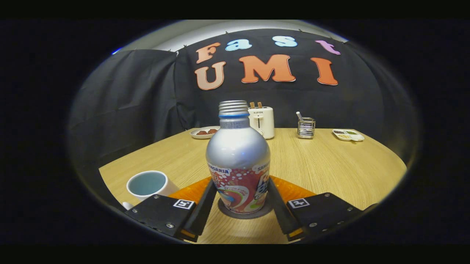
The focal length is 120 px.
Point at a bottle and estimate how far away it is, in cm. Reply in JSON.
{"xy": [238, 161], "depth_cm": 9.9}
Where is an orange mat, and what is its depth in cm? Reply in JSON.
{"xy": [293, 190], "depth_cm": 9.8}
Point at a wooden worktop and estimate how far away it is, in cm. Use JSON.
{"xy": [330, 165], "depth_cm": 25.4}
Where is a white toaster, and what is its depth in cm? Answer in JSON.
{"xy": [262, 121], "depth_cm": 55.5}
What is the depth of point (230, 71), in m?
0.85
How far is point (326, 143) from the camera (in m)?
0.41
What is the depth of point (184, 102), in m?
1.07
